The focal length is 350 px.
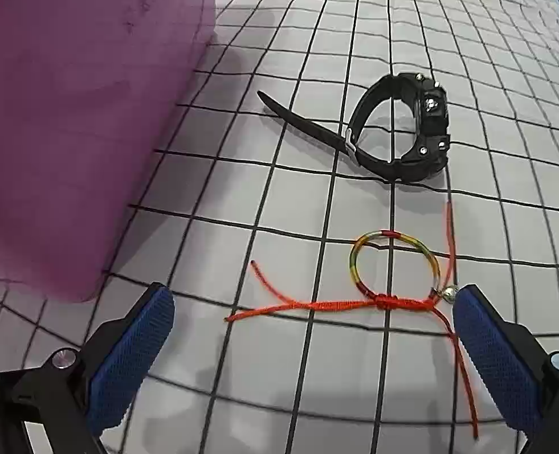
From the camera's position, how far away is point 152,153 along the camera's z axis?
23.3cm

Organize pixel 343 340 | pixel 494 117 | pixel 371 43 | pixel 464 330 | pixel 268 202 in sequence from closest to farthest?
pixel 464 330 < pixel 343 340 < pixel 268 202 < pixel 494 117 < pixel 371 43

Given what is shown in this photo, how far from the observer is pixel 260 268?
0.187 meters

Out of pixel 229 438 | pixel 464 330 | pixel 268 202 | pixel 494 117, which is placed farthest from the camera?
pixel 494 117

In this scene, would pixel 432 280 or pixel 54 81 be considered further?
pixel 432 280

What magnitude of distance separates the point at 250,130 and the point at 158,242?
10.2 cm

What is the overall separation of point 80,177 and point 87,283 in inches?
2.28

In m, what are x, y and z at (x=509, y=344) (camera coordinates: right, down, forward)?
(0.057, 0.032, 0.071)

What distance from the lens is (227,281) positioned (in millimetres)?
183

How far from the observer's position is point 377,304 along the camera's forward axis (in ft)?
0.565

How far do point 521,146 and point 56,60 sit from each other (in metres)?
0.307

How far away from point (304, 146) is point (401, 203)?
7.6cm

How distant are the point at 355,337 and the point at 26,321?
19.4cm

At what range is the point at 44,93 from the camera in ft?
0.341

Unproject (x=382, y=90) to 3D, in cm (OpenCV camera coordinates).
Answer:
(6.6, -8.8, 20.7)

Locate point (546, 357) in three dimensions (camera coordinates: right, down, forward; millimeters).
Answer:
(64, 35, 63)

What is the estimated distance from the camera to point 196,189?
0.215 meters

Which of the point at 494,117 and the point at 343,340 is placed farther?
the point at 494,117

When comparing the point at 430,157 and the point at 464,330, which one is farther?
the point at 430,157

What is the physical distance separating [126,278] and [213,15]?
25.8cm

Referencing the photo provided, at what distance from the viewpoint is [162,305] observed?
0.360 ft

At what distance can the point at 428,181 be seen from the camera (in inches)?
8.33

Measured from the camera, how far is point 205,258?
0.191 metres
